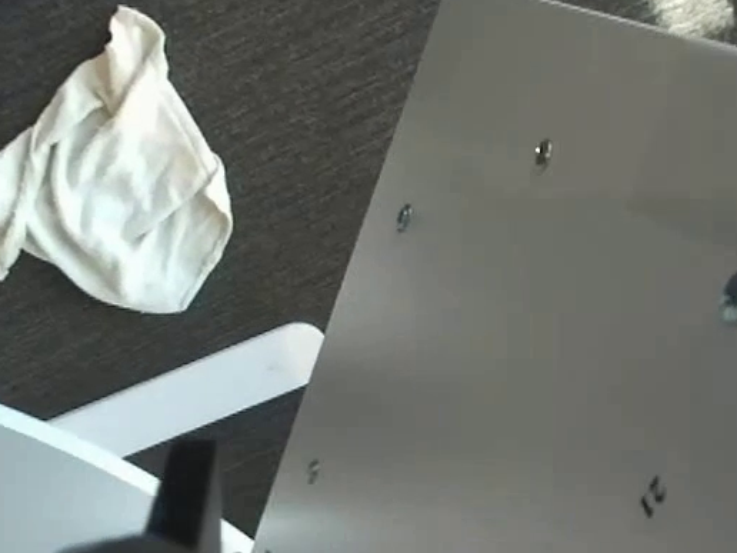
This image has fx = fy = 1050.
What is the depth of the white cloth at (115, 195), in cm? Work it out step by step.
Actual span ≈ 26.6 cm
Edges: (41, 117), (200, 285)
Span in pixels = √((200 − 41)² + (285 − 117)²) = 231 px
Distance = focal length × actual span / span in pixels = 1050 × 26.6 / 231 = 120.9 cm
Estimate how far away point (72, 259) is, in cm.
122.4
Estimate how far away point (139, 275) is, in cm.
123.8
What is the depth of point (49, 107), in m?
1.18
